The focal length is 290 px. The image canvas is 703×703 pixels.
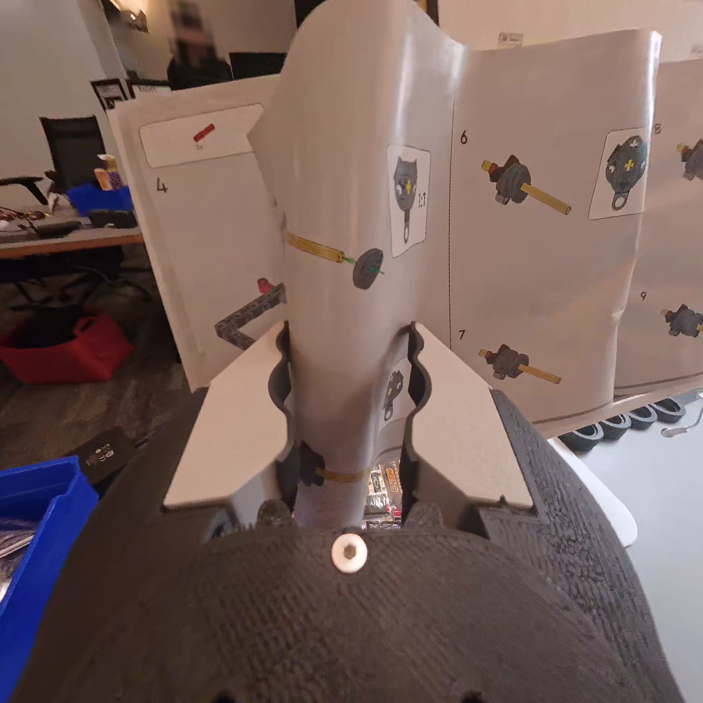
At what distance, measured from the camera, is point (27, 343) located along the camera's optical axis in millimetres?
1473

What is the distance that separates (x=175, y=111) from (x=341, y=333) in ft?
0.42

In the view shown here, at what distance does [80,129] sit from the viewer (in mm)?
1882

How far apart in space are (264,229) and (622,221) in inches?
7.36

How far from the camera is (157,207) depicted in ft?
0.46

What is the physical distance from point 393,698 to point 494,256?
155 millimetres

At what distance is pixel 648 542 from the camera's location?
28.0cm

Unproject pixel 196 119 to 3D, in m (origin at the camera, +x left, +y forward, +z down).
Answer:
(0.070, 0.132, -0.104)

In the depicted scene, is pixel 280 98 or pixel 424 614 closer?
pixel 424 614

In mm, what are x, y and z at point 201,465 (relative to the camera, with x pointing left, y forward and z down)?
(35, 68, 26)

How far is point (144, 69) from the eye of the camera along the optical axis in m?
4.22

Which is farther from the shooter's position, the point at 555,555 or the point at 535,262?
the point at 535,262

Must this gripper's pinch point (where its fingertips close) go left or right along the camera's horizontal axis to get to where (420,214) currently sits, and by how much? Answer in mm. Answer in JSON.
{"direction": "right", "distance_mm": 28}

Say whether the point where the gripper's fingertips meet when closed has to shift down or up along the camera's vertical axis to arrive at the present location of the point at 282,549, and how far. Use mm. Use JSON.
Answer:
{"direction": "down", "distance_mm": 48}

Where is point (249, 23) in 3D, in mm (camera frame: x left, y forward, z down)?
(1468, 4231, -4699)

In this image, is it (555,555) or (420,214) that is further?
(420,214)

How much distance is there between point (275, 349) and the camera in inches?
4.33

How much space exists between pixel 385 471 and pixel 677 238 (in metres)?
0.31

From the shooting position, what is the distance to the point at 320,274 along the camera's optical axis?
10.0 centimetres

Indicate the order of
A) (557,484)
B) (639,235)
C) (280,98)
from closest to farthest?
(557,484)
(280,98)
(639,235)

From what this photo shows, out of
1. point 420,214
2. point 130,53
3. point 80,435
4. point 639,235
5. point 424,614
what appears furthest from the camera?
point 130,53

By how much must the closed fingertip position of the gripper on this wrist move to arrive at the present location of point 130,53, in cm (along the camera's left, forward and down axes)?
(299.5, 383.9, -402.1)

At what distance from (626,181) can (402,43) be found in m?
0.14

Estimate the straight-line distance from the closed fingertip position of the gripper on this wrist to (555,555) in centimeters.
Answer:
11.8

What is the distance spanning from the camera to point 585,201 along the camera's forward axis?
5.74 inches

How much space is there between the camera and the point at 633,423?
38.2 centimetres

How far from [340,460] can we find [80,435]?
1656mm
